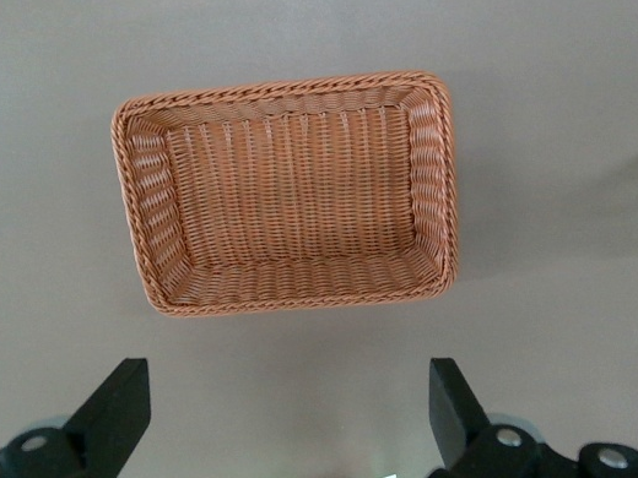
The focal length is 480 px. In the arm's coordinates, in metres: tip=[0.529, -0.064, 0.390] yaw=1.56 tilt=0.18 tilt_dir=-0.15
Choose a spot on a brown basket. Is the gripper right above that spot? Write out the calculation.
Brown basket: pixel (291, 190)
Spot straight below the gripper: (319, 155)
Offset right in the image ≈ -0.033 m
Offset up in the image ≈ -0.040 m
Image right, in the arm's axes = (cos(yaw), sin(yaw)) = (cos(1.56), sin(1.56)) = (0.011, 1.000)
Image up, in the arm's axes = (-sin(yaw), cos(yaw)) = (-1.000, 0.011)
Move = offset right · image right + offset up · image up = -0.033 · (0.011, 1.000) + (-0.040) · (-1.000, 0.011) = (0.040, -0.033) m
Target = tip + move = (0.529, -0.064) + (0.040, -0.033) = (0.569, -0.097) m
Length of the move = √(0.040² + (-0.033)²) = 0.052 m
Lined up (within 0.02 m)? 0.052 ≥ 0.02, so no
